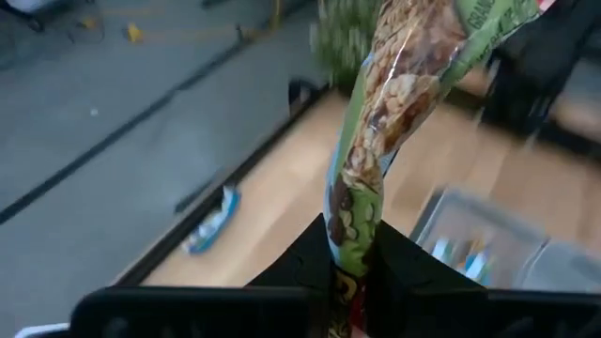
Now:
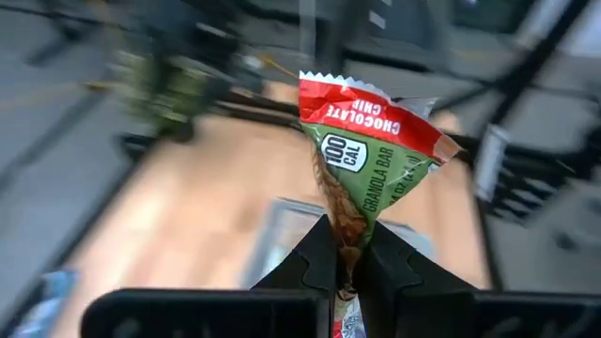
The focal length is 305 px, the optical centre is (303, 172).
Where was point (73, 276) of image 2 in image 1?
[236, 199]
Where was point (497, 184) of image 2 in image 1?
out of view
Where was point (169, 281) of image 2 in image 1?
hidden
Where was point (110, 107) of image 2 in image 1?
[255, 55]
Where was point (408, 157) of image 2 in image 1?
moved
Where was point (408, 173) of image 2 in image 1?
moved
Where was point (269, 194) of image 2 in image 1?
[434, 181]
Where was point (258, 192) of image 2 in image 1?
[422, 174]
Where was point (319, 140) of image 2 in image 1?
moved
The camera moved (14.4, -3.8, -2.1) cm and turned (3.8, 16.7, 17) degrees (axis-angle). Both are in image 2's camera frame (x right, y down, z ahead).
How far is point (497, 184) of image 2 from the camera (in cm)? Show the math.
In image 1: out of view, so can't triangulate
Estimated depth ~ 74.4 cm
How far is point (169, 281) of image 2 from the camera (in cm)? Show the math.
In image 1: hidden, so can't triangulate
Estimated depth ~ 50.5 cm
